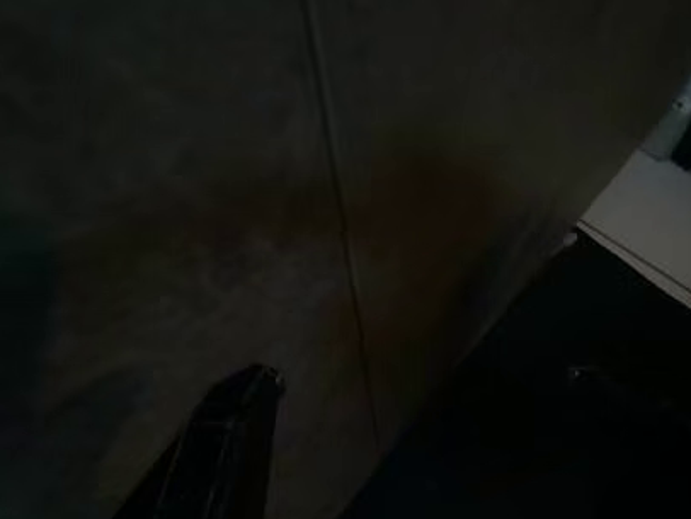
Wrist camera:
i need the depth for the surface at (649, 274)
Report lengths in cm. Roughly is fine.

85

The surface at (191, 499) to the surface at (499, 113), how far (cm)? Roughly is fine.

31

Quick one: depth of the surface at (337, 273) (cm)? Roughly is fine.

31

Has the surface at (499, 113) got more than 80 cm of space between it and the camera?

no

